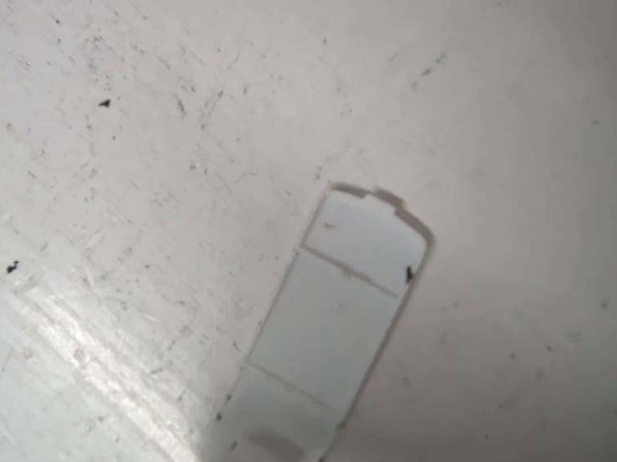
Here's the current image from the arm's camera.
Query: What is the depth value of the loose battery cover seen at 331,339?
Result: Close to 0.120m.
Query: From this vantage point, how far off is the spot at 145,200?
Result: 0.123m from the camera.
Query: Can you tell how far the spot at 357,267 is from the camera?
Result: Roughly 0.119m from the viewpoint.
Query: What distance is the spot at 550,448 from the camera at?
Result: Looks like 0.117m.
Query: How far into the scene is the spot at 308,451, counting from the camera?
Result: It's 0.121m away.
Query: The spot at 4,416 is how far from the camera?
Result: It's roughly 0.126m from the lens.
